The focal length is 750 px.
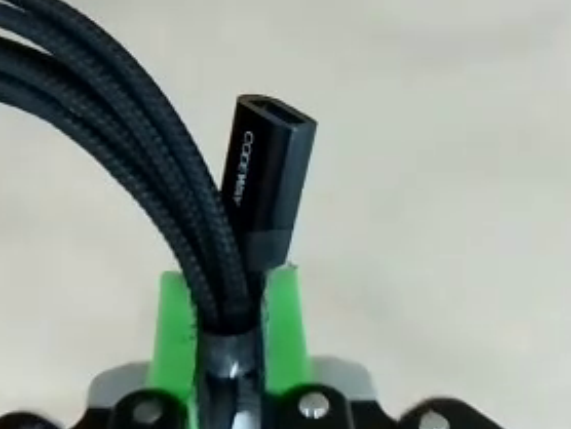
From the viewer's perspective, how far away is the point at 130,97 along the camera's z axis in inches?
5.17

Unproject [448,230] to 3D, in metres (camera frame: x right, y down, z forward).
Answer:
(0.086, 0.009, 0.387)

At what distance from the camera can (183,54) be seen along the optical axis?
339mm

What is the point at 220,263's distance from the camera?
140mm

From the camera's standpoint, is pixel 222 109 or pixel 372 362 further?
pixel 372 362

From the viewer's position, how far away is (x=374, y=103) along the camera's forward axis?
1.151 ft

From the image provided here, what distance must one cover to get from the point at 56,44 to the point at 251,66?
21.8cm

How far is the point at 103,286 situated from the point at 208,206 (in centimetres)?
28.8

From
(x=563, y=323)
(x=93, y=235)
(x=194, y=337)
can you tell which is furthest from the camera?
(x=563, y=323)

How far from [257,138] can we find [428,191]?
25.0 cm

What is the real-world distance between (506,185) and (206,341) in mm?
267

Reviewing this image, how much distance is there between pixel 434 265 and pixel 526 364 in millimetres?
101

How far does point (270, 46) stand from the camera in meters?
0.337

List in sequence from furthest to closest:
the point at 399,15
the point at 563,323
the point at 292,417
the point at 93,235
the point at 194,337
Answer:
the point at 563,323, the point at 93,235, the point at 399,15, the point at 194,337, the point at 292,417

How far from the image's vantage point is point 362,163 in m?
0.367

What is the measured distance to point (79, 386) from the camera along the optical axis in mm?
450

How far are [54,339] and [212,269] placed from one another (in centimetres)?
32.3

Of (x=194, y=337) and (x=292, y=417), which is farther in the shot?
(x=194, y=337)

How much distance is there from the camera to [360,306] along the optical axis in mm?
413

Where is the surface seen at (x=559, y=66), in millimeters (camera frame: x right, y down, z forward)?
(134, -69, 340)

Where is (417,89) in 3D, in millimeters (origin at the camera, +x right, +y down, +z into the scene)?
(63, -59, 347)

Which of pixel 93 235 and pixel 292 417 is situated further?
pixel 93 235

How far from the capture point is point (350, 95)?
1.146 feet
